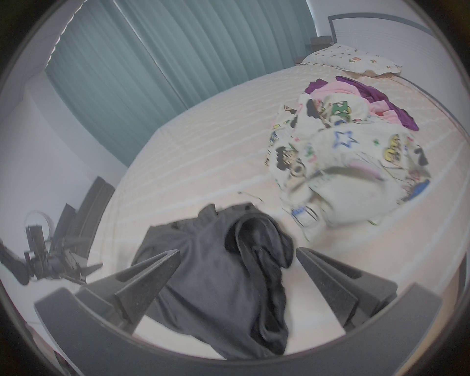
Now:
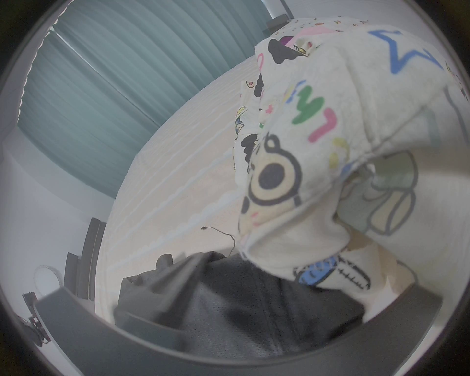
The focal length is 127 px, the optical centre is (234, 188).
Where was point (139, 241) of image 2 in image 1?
[172, 199]
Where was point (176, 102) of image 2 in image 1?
[208, 89]
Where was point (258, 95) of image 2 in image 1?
[292, 126]
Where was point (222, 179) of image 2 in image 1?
[256, 167]
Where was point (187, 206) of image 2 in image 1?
[226, 179]
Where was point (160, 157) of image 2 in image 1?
[195, 137]
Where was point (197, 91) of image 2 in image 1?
[231, 83]
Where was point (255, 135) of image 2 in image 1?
[284, 147]
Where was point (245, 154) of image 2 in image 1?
[277, 156]
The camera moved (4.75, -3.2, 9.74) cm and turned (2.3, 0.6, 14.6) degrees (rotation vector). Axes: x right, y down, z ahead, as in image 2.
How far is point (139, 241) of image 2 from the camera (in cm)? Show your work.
In image 1: (172, 199)
Lens distortion: too large to triangulate
Depth by eye ≈ 22.4 cm
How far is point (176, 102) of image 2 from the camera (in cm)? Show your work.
In image 1: (208, 89)
Lens distortion: too large to triangulate
Depth by eye ≈ 111.5 cm
